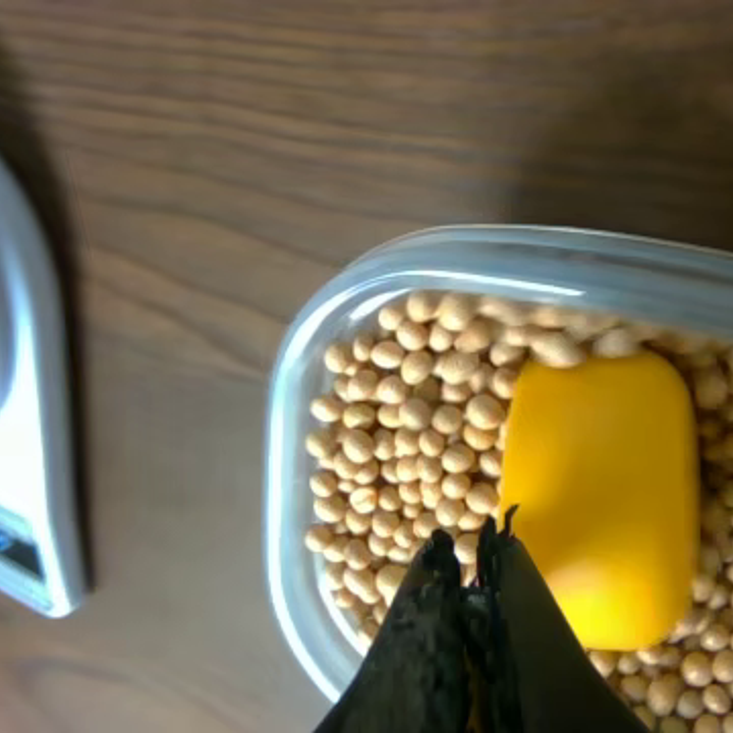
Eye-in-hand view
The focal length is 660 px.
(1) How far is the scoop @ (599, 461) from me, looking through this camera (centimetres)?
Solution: Looks like 12.1 centimetres.
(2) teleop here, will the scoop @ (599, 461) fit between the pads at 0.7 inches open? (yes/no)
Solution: no
